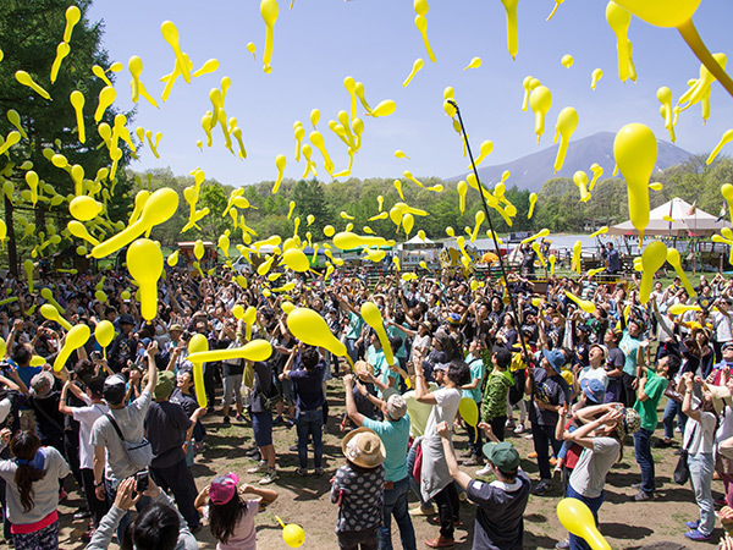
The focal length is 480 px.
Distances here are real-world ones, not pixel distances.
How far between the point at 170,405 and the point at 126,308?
18.4 ft

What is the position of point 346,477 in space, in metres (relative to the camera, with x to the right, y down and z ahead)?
(-0.13, 1.31, 3.10)

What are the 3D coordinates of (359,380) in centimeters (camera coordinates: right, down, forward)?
(-6, 93, 422)

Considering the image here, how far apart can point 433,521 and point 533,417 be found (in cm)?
144

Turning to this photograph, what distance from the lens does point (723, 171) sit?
5283cm

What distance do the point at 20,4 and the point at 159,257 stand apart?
13.0 m

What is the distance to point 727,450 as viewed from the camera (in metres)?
3.43

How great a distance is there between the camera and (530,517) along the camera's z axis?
4431 mm

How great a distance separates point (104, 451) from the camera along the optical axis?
3509 millimetres

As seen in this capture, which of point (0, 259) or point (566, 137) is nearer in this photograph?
point (566, 137)

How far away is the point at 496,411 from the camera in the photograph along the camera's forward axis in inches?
200

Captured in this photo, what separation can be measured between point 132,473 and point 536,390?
371cm

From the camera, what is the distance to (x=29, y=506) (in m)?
3.09

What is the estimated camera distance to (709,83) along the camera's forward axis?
118 inches

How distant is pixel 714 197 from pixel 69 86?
180 feet

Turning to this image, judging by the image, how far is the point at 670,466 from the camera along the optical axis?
5.46 m

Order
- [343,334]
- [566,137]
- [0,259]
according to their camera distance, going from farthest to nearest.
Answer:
[0,259] > [343,334] > [566,137]

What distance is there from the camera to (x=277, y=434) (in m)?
6.55

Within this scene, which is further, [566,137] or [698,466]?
[698,466]

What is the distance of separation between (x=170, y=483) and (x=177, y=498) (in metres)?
0.15

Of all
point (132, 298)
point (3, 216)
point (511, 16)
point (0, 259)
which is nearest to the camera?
point (511, 16)

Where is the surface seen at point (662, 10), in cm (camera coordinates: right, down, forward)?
(64, -58, 106)
